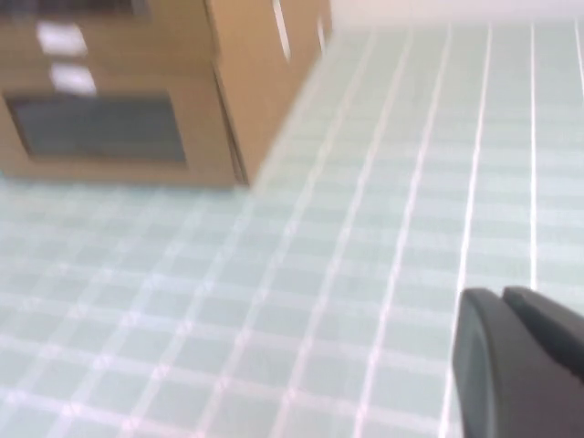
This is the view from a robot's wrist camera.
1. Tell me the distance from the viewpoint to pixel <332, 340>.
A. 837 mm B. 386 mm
B
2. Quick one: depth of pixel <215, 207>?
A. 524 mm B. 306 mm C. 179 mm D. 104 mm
A
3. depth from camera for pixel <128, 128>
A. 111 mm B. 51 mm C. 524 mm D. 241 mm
C
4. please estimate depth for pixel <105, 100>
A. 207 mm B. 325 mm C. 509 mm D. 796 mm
C
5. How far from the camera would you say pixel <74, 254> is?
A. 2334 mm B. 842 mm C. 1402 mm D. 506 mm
D
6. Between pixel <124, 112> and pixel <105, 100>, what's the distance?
20 mm
